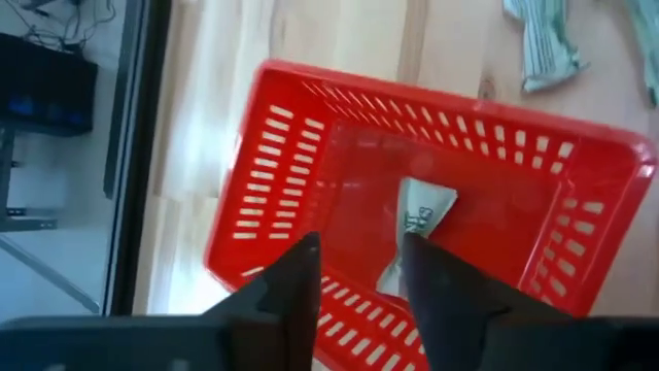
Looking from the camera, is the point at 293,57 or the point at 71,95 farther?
the point at 71,95

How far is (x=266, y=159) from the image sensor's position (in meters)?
0.18

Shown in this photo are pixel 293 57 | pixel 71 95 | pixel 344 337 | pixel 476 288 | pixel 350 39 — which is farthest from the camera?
pixel 71 95

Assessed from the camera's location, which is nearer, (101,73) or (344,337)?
(344,337)

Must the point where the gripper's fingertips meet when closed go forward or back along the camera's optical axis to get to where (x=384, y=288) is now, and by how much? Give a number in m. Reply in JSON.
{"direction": "forward", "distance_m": 0.061}

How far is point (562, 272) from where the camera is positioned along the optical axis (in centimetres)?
11.0

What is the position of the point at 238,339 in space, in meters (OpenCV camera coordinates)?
(-0.011, 0.017, 0.038)

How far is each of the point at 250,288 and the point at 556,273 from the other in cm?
10.6

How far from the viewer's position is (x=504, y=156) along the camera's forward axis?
0.458 feet

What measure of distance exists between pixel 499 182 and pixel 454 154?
0.03 meters

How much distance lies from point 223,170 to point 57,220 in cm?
267.2

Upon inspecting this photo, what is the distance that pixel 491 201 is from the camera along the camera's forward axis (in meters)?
0.15

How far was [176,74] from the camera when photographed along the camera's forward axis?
0.951 ft

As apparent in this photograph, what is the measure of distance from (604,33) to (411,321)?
0.500 feet

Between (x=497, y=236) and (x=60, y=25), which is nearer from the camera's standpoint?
(x=497, y=236)

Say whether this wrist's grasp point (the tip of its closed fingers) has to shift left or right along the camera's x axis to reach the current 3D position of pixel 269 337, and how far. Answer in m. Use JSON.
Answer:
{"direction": "left", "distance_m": 0.020}

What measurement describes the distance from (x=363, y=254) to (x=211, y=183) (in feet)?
0.46

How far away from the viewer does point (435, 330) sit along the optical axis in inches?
3.16

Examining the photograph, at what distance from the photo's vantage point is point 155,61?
0.970 ft

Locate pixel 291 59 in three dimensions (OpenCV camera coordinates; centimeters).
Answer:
(-2.7, -8.7, 22.3)

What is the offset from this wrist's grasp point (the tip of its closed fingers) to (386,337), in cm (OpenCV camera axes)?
(1.5, 4.9, 4.3)

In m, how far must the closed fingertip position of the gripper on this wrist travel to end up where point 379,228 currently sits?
0.07

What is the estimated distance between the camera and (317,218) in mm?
203

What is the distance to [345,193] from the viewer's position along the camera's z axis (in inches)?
7.62

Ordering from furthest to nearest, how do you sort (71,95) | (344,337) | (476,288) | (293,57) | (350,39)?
(71,95), (293,57), (350,39), (344,337), (476,288)

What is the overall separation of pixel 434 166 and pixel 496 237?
4.4 centimetres

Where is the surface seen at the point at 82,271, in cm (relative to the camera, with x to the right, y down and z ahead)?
(-152.4, 50.7, 201.4)
